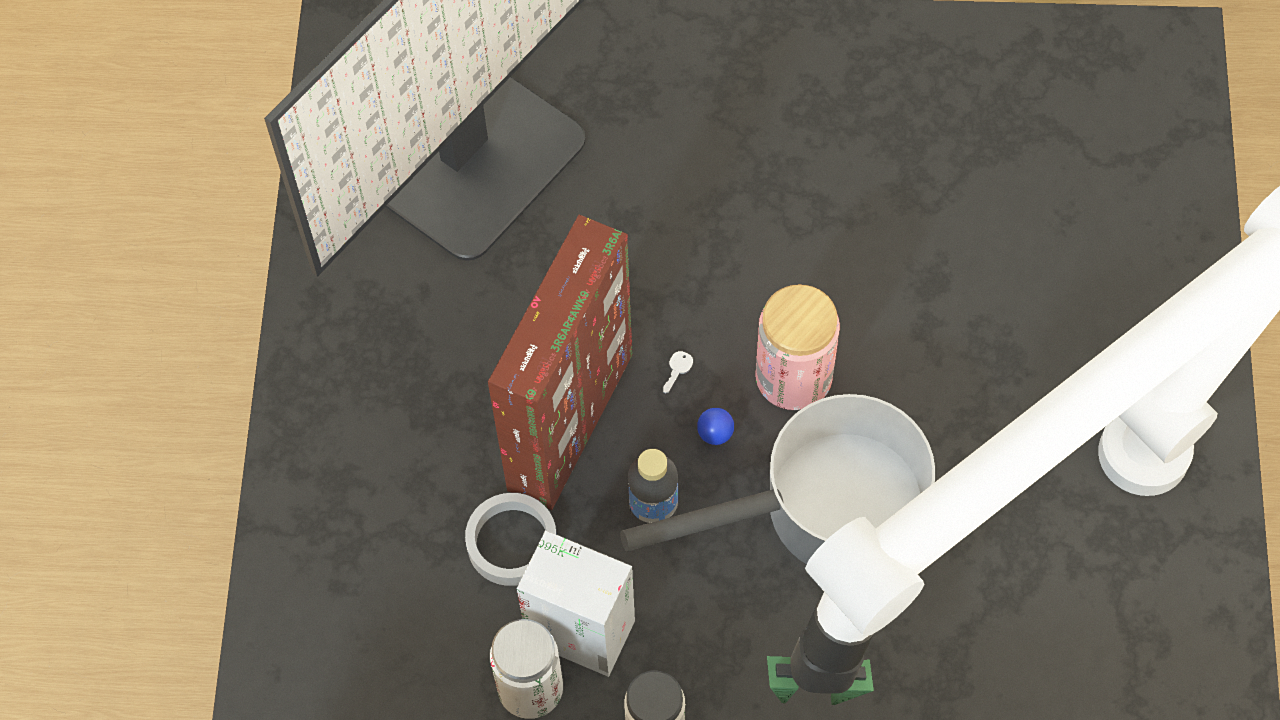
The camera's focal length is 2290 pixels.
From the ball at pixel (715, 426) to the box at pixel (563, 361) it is 0.27m.
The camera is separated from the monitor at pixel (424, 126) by 2.45m.
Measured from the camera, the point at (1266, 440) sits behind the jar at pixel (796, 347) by 0.87m.
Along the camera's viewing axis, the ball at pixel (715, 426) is 2.44m out.
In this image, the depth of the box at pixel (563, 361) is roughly 2.23m.
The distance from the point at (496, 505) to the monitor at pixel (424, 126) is 0.41m.
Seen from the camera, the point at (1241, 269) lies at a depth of 2.13m.
